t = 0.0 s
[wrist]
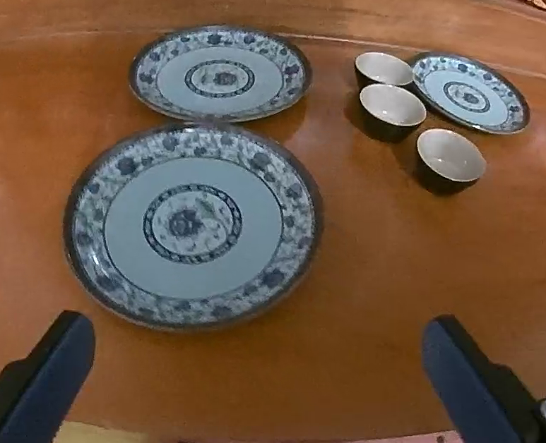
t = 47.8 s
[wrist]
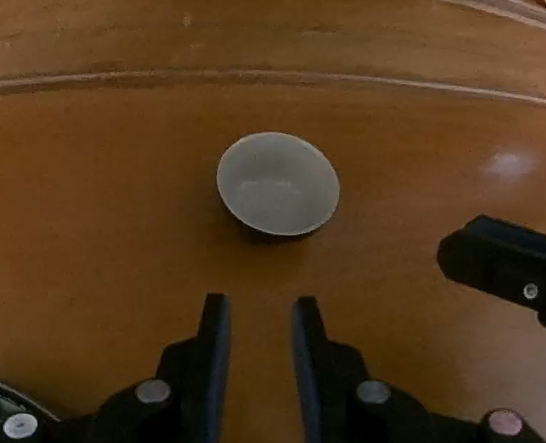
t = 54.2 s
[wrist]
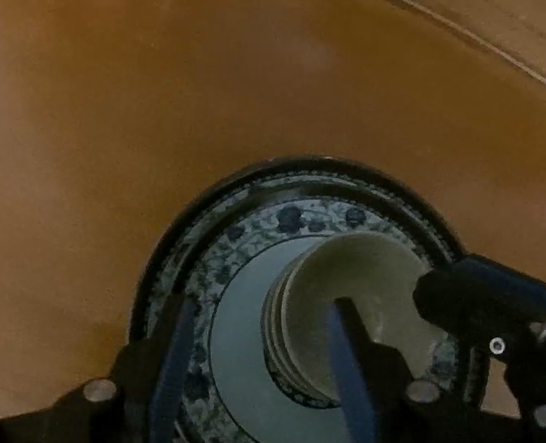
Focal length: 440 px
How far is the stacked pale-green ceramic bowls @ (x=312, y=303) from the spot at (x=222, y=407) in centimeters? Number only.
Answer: 6.3
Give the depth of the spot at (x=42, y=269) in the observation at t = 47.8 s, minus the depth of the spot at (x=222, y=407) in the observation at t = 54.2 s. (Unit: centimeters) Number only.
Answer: 2.8
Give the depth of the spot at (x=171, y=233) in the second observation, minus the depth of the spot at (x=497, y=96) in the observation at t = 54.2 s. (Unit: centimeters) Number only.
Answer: -8.9
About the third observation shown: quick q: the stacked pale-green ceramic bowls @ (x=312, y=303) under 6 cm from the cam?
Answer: no
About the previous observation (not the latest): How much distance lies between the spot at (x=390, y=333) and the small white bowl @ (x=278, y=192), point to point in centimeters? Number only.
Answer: 9.4
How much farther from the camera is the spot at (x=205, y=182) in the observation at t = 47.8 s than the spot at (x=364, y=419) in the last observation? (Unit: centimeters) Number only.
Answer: 15.8
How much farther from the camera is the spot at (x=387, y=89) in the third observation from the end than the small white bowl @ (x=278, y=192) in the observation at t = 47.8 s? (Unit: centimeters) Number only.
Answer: 15.9
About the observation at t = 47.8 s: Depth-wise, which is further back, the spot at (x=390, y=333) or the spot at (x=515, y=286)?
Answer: spot at (x=390, y=333)
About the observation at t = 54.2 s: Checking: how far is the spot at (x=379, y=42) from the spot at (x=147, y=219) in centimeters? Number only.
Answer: 20.5
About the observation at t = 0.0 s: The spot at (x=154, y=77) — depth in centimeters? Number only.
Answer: 39.4
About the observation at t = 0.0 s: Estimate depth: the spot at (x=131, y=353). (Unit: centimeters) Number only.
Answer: 24.0
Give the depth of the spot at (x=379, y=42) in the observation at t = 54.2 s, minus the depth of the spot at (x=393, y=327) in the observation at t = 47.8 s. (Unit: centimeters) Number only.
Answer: 6.8
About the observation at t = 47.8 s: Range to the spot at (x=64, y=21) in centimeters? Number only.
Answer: 21.1
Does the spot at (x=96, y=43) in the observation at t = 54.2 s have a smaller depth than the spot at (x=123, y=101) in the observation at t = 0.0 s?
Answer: yes
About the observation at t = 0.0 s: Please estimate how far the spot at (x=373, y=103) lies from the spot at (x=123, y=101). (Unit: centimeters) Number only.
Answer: 23.1
